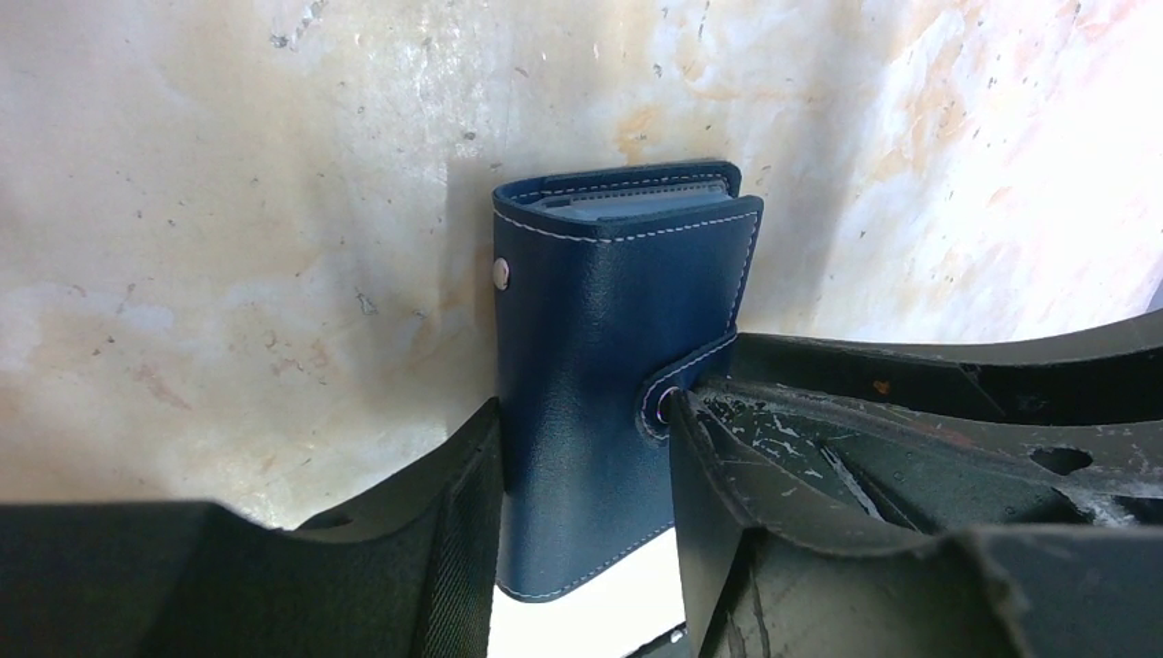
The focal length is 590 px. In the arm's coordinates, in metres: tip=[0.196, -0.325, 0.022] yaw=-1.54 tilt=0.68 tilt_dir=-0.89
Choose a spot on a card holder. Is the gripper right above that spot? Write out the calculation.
Card holder: at (623, 243)
Spot straight below the gripper: (591, 406)
Gap right in the picture ≈ 0.000 m
Gap up in the picture ≈ 0.046 m
Picture right, in the arm's axes = (cos(yaw), sin(yaw)) = (cos(-1.54), sin(-1.54)) = (0.031, -1.000)
Picture up, in the arm's axes = (-sin(yaw), cos(yaw)) = (1.000, 0.031)
Move = gap right × picture right + gap up × picture up = 0.000 × (0.031, -1.000) + 0.046 × (1.000, 0.031) = (0.046, 0.001) m
New position = tip + move = (0.196, -0.325) + (0.046, 0.001) = (0.242, -0.324) m
Length of the move = √(0.046² + 0.001²) = 0.046 m
Lined up (within 0.02 m)? 0.046 ≥ 0.02, so no
